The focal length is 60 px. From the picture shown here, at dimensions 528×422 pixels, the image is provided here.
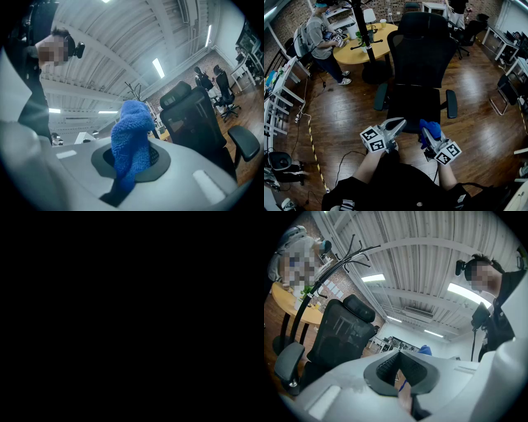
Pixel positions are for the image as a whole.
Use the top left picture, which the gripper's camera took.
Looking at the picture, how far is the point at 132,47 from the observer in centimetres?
139.7

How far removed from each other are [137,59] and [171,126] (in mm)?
2152

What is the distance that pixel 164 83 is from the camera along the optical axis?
2894 millimetres

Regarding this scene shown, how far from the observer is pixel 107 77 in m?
1.981

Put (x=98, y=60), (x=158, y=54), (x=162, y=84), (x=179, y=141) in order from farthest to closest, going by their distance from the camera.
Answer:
(x=162, y=84), (x=158, y=54), (x=98, y=60), (x=179, y=141)

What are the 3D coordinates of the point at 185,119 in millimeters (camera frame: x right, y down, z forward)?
(485, 136, 457)

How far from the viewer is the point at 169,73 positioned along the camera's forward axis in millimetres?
2459

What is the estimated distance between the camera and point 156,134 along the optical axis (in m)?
0.714

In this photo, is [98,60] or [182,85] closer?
[182,85]

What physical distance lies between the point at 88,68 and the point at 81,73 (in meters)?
0.248

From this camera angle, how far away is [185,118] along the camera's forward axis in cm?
46.1

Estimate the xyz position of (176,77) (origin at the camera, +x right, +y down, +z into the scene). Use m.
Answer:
(2.224, -1.341, 2.605)

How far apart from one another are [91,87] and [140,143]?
2.535m

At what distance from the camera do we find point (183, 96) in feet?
1.608

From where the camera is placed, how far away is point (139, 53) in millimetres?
1640

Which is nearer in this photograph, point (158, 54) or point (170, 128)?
point (170, 128)

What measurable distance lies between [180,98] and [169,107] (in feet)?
0.497
